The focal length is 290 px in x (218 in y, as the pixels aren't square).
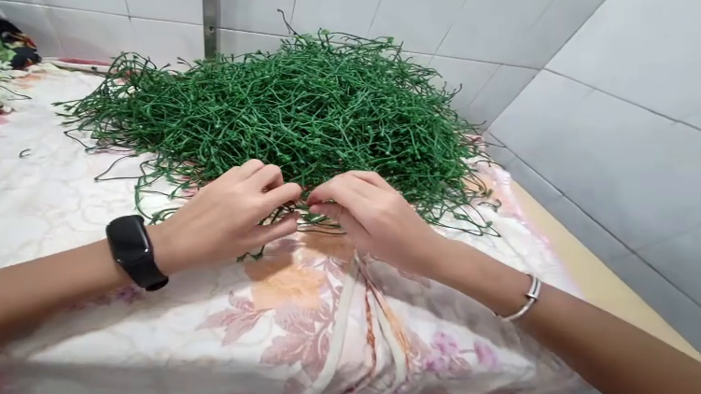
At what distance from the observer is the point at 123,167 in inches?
11.42

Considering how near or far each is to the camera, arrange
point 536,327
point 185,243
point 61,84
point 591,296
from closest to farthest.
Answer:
1. point 185,243
2. point 536,327
3. point 591,296
4. point 61,84

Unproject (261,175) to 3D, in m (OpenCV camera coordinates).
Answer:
(-0.068, -0.021, 0.215)

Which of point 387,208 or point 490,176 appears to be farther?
point 490,176

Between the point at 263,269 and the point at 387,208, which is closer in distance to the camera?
the point at 387,208

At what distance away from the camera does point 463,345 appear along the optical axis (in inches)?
10.17

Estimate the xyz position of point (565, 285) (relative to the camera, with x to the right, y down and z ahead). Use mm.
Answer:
(193, 106, 340)

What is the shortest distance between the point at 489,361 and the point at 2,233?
0.41 m

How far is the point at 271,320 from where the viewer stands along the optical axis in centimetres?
21.9

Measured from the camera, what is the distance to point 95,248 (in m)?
0.17

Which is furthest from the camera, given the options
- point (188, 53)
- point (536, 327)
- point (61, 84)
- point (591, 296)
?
point (188, 53)

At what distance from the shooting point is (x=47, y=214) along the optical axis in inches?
8.76

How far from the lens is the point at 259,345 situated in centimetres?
20.7

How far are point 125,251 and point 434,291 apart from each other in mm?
246

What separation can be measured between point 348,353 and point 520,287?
0.13 metres

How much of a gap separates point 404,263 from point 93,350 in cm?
21.9

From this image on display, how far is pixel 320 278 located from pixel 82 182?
27.9 cm

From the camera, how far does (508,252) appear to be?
1.175 ft

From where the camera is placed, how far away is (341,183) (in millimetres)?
235

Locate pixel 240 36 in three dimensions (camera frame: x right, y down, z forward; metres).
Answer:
(-0.208, -0.411, 0.500)

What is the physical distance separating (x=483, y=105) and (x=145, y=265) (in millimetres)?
799

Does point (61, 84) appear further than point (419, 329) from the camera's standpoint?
Yes

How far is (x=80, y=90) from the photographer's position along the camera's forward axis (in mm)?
398
